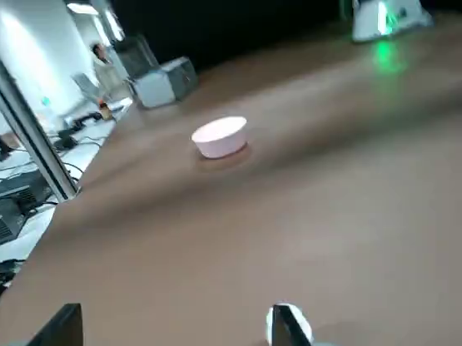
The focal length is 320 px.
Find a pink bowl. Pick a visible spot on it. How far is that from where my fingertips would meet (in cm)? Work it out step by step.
Where the fingertips would meet: at (179, 308), depth ≈ 15.6 cm
Pink bowl: at (218, 139), depth ≈ 64.0 cm
Forward = object depth - fingertip depth = 64.0 - 15.6 = 48.4 cm
Right of the fingertips ≈ 5.1 cm
Down from the fingertips ≈ -17.9 cm
Distance = √(forward² + right² + down²) = √(48.4² + 5.1² + (-17.9)²) = 51.9 cm
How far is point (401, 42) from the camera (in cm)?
92.2
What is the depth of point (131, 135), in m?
1.083
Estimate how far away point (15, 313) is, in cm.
45.5
